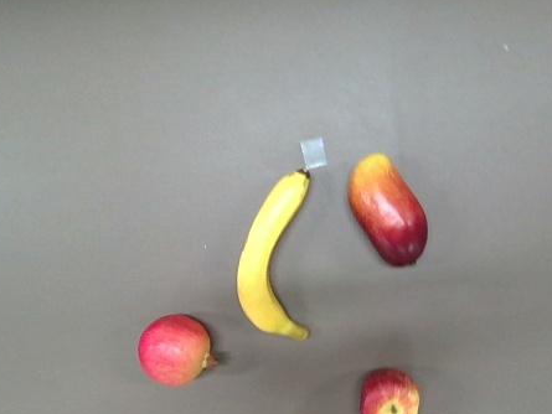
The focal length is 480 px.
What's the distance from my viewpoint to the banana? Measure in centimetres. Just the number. 52.6
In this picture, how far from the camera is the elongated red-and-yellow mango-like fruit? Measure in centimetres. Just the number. 48.2
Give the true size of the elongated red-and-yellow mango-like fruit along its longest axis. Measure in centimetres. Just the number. 11.4
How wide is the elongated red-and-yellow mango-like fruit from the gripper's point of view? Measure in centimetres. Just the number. 6.2
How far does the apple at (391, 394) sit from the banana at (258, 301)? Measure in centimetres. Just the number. 17.4
